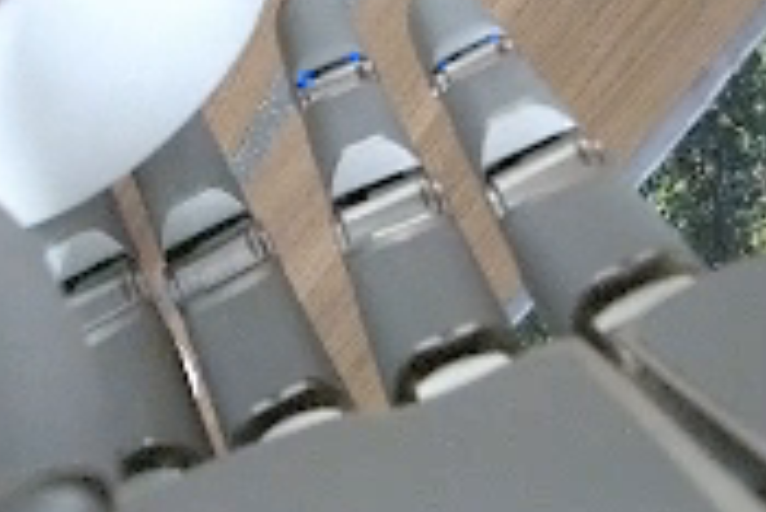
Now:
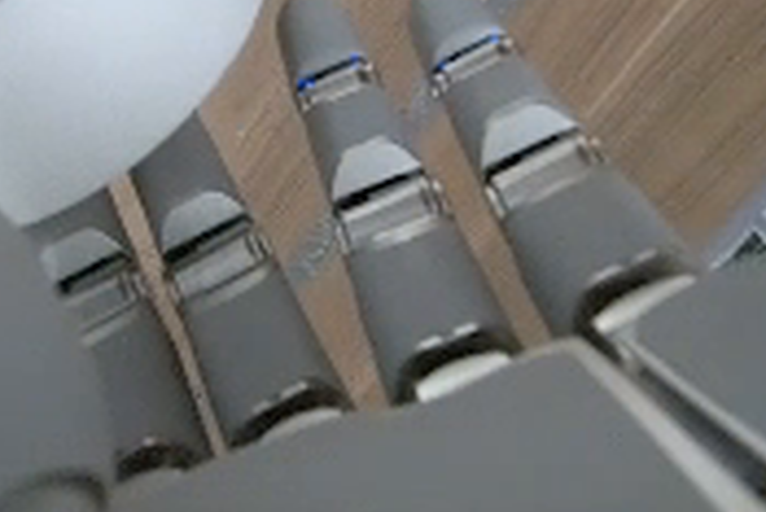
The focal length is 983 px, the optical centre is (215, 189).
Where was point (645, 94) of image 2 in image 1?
out of view
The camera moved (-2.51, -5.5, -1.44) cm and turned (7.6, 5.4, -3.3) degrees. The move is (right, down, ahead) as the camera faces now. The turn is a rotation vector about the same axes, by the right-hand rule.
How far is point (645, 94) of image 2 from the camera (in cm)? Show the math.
Match in image 1: out of view, so can't triangulate
Estimated depth ≈ 50.1 cm
